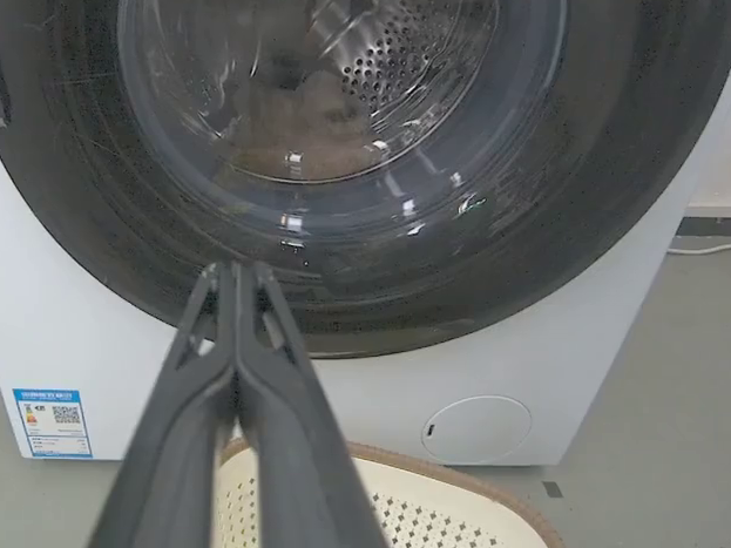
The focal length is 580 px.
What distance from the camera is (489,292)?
472 millimetres

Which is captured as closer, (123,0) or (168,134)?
(123,0)

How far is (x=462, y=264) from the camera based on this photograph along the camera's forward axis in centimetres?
46.1

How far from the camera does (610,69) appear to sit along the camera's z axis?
1.321 feet

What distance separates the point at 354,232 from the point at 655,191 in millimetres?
214

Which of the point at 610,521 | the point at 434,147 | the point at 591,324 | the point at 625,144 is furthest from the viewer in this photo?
the point at 610,521

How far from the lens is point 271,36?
417 millimetres

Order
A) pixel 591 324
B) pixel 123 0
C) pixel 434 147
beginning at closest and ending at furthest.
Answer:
pixel 123 0 → pixel 434 147 → pixel 591 324

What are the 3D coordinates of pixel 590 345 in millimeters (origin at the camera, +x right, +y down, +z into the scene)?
(209, 67, 601)

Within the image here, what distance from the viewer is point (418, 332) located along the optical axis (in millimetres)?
487

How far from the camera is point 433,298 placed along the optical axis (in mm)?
470

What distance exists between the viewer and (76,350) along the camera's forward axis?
1.680 feet

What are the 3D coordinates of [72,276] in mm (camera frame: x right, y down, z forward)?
(-254, 4, 465)

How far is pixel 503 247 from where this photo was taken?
45.8 cm

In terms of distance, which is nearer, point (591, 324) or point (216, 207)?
point (216, 207)

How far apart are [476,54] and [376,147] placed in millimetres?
101

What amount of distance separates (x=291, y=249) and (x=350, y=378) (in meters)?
0.168

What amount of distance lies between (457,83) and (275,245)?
191 mm

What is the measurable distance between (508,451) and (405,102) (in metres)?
0.418

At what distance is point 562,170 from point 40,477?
2.024 ft

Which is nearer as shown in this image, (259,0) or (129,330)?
(259,0)

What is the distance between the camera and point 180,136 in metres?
0.435

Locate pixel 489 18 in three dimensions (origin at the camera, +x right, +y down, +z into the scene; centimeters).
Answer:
(8.8, -18.4, 42.7)
